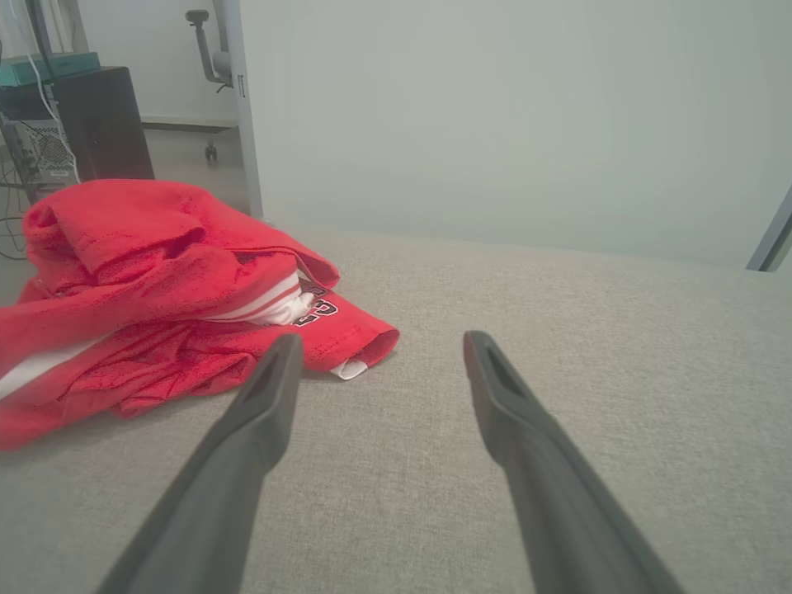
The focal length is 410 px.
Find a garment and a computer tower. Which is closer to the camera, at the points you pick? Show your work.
Garment: pixel (143, 304), depth ≈ 21.6 cm
Computer tower: pixel (77, 124), depth ≈ 118.3 cm
Comparison: 21.6 < 118.3
Closer to the camera: garment
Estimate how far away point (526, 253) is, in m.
0.474
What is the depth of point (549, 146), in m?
0.703
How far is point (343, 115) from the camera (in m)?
0.725
